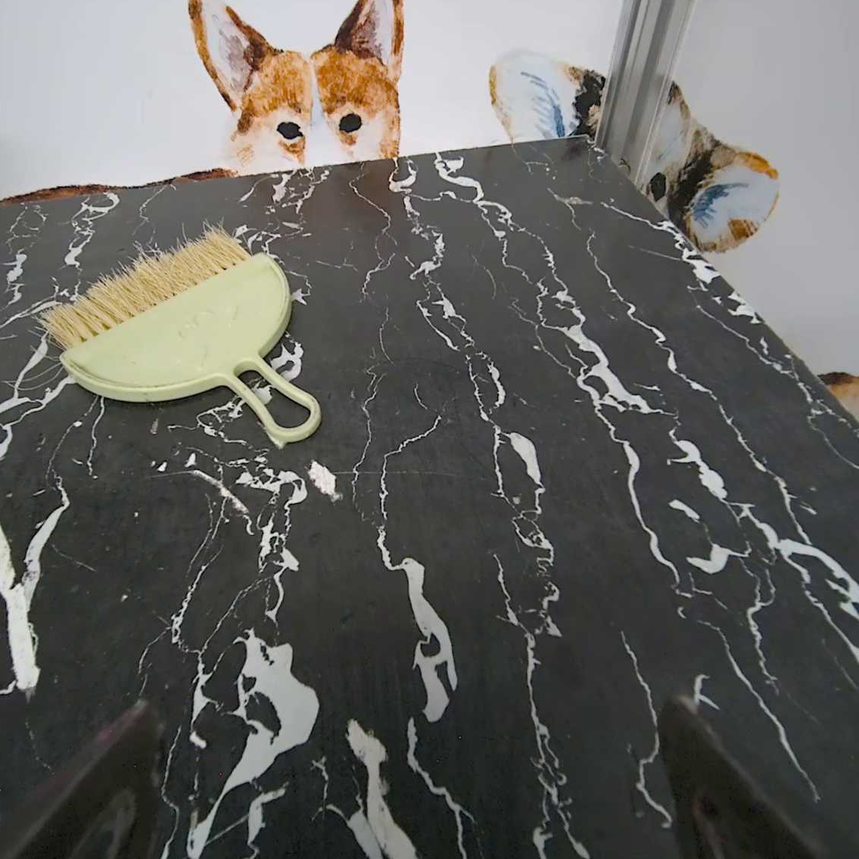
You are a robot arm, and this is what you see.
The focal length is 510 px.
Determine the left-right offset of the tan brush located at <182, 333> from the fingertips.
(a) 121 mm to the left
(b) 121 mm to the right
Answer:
a
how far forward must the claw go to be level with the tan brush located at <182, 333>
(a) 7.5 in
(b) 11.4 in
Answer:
a
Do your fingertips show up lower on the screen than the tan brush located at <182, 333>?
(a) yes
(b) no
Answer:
a
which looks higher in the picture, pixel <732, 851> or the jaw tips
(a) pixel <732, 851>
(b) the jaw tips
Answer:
b
